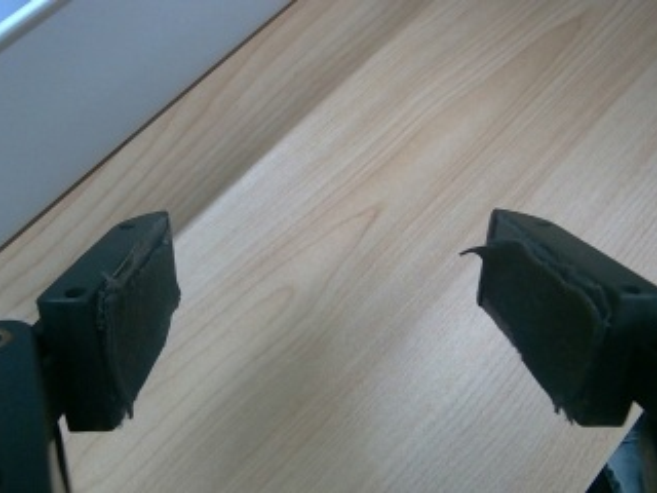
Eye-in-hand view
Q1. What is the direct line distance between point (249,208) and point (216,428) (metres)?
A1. 0.084m.

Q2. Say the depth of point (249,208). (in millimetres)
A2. 180mm.

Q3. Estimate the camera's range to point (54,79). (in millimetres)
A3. 124mm.

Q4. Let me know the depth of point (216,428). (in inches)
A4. 6.2in.

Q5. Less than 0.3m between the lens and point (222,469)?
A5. Yes.

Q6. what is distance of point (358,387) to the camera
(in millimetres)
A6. 166mm.

